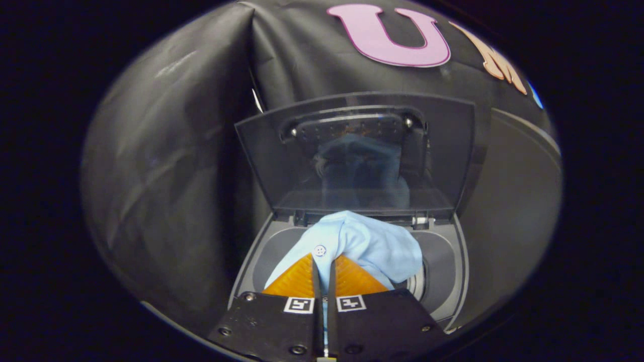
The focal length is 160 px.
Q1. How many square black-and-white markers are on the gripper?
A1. Two

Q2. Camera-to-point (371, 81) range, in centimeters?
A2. 29.2 centimetres

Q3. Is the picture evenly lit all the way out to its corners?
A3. No, the corners are black because the fisheye view only fills a rounded area in the middle.

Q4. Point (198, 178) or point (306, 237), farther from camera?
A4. point (198, 178)

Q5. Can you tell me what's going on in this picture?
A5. A gripper with orange fingers is at a light blue cloth lying on a dark device with its see-through lid raised, in front of a black covering with colorful letters.

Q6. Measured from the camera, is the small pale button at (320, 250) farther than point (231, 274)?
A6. nope

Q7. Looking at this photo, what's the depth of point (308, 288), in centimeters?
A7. 8.2 centimetres

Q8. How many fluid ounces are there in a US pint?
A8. 16 fluid ounces

